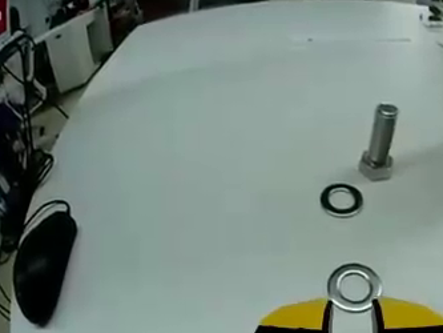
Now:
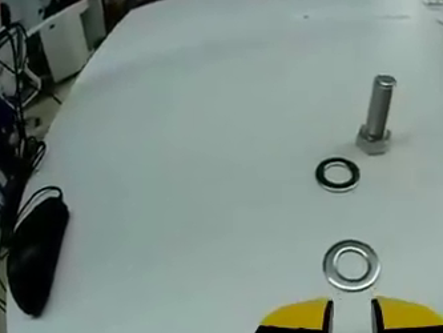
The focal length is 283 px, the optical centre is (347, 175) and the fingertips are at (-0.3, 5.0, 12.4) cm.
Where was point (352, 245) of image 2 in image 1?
[355, 268]
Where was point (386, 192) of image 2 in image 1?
[389, 216]
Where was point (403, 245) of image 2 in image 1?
[406, 267]
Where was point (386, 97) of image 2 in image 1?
[388, 126]
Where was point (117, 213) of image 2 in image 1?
[123, 229]
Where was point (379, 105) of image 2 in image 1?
[382, 134]
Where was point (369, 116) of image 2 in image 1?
[371, 143]
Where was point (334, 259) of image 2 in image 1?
[338, 281]
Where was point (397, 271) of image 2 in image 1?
[399, 287]
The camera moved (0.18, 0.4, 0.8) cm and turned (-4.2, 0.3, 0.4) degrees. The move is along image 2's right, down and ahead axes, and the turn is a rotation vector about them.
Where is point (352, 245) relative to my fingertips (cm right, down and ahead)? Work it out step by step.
In image 1: (355, 268)
Lens distortion: small
Corrected for the turn = (355, 268) rotated by (4.2, -0.3, -0.4) degrees = (354, 245)
Shift in x = 354 − 352 = 2 px, too small to triangulate
Depth ≈ 18.9 cm
Right of the camera = (x − centre x) × depth / focal length = (352 − 347) × 18.9 / 283 = 0.3 cm
Down from the camera = (y − centre y) × depth / focal length = (245 − 175) × 18.9 / 283 = 4.7 cm
Offset = (right, down, depth) − fingertips = (0.3, 4.7, 18.9) − (-0.3, 5.0, 12.4) = (0.6, -0.3, 6.5) cm
Between the fingers? no
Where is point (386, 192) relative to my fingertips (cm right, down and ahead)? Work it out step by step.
In image 1: (389, 216)
Lens distortion: small
Corrected for the turn = (389, 216) rotated by (4.2, -0.3, -0.4) degrees = (387, 195)
Shift in y = 195 − 192 = 3 px, too small to triangulate
Depth ≈ 22.4 cm
Right of the camera = (x − centre x) × depth / focal length = (386 − 347) × 22.4 / 283 = 3.1 cm
Down from the camera = (y − centre y) × depth / focal length = (192 − 175) × 22.4 / 283 = 1.3 cm
Offset = (right, down, depth) − fingertips = (3.1, 1.3, 22.4) − (-0.3, 5.0, 12.4) = (3.4, -3.7, 10.0) cm
Between the fingers? no
